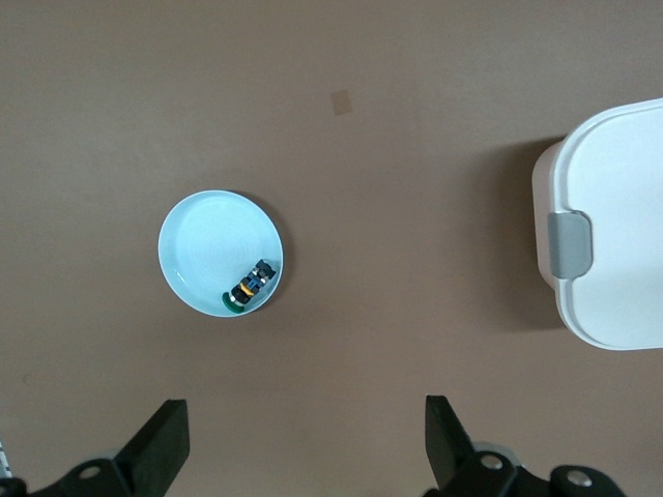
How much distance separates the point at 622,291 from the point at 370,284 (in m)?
0.294

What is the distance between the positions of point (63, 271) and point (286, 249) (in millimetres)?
362

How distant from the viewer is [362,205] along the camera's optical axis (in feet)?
1.804

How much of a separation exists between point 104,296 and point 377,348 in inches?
17.02

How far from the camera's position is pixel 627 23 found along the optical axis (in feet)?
1.540

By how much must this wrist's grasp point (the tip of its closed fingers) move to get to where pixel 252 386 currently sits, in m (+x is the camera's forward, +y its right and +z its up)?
(0.464, -0.119, -0.148)

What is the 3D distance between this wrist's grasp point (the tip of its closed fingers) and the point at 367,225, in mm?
407

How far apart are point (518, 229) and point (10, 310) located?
793 mm

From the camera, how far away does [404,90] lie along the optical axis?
1.683ft

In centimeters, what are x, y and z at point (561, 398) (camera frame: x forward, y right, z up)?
(57.3, 32.7, -20.9)

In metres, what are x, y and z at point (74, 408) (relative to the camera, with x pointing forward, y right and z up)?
(0.677, -0.444, -0.265)

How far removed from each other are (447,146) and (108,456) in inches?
29.45

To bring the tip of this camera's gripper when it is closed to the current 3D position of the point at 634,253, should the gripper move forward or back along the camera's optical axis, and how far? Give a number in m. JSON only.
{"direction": "forward", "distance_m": 0.213}

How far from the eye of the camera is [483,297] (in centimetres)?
55.7

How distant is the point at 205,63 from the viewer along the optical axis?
534mm

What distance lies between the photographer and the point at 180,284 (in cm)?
59.9

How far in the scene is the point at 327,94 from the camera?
1.722 feet

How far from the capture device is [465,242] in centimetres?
54.4

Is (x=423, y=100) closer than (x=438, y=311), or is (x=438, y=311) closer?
(x=423, y=100)

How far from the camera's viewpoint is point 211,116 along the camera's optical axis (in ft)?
1.799

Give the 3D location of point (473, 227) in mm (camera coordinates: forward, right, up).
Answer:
(539, 187, 34)

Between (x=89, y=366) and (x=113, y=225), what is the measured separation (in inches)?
9.68

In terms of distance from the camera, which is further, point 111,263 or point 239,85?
point 111,263

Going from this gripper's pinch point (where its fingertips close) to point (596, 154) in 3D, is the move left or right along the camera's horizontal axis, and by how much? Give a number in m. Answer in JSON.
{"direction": "right", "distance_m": 0.249}
